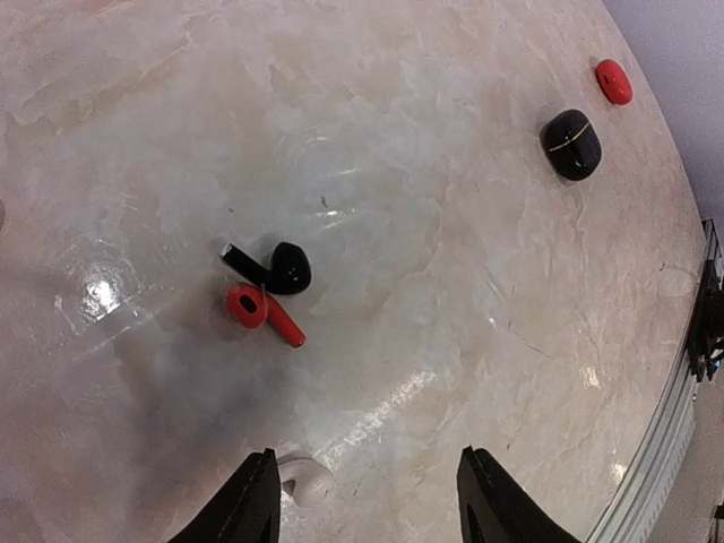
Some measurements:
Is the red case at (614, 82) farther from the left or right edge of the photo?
Left.

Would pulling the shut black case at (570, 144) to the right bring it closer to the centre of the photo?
No.

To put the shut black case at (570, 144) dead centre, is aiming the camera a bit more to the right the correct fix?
Yes.

